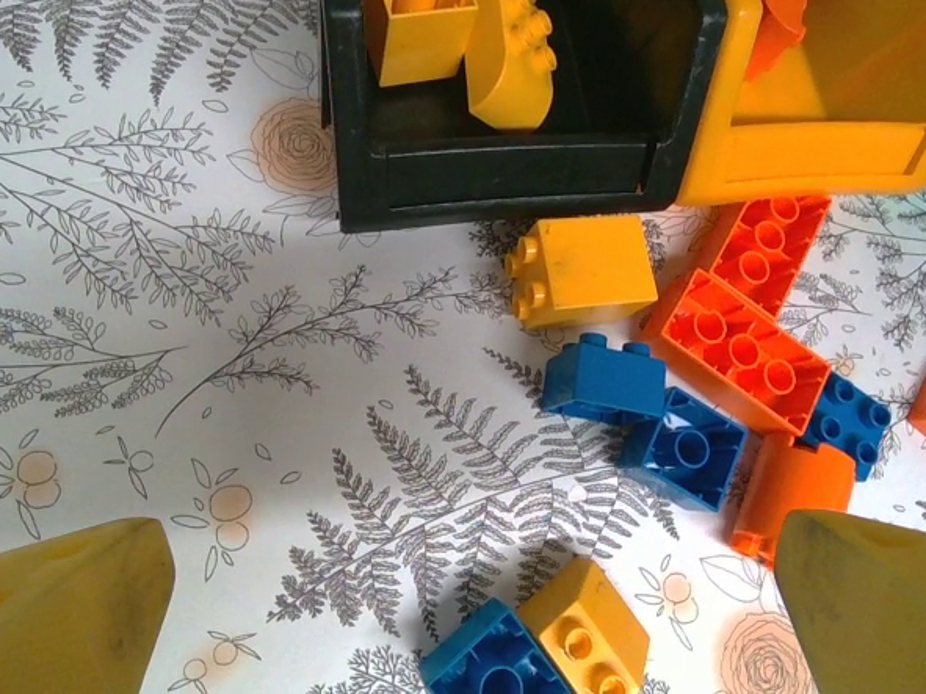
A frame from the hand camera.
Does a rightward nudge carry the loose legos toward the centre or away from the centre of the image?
Away from the centre
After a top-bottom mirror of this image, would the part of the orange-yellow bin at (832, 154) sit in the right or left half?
Right
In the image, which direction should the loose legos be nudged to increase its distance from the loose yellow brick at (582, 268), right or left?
Right
